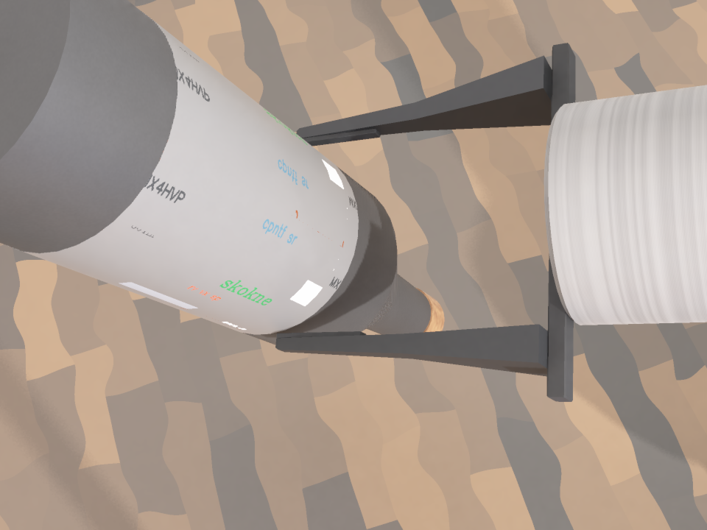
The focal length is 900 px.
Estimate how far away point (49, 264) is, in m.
0.608
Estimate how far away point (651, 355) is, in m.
0.573
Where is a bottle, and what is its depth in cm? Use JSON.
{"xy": [183, 182], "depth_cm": 24.4}
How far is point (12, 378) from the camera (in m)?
0.566
